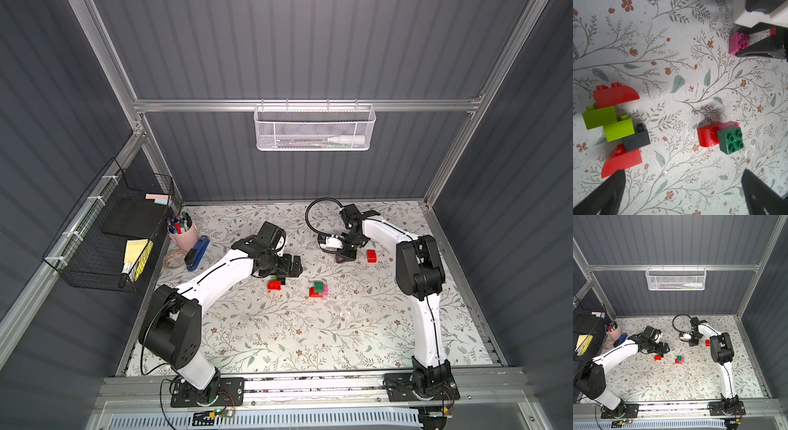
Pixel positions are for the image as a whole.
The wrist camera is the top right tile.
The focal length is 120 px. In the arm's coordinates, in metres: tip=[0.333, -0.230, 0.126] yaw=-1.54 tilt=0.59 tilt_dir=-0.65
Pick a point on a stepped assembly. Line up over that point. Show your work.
Stepped assembly: pixel (616, 130)
Spot straight below the gripper: (656, 139)
Offset right in the picture ~ -0.053 m
Offset up in the picture ~ 0.024 m
Picture right, in the arm's axes = (cos(yaw), sin(yaw)) = (cos(-1.54), sin(-1.54)) = (0.031, -1.000)
Picture up, in the arm's axes = (-sin(yaw), cos(yaw)) = (1.000, 0.031)
Move = offset right * picture right + offset up * picture up = -0.053 * (0.031, -1.000) + 0.024 * (1.000, 0.031) = (0.022, 0.054) m
Goal = tip + move = (0.333, -0.230) + (0.022, 0.054) = (0.355, -0.176) m
Distance to move = sqrt(0.022**2 + 0.054**2) = 0.058 m
Lined up before moving (within 0.02 m)? 0.058 >= 0.02, so no
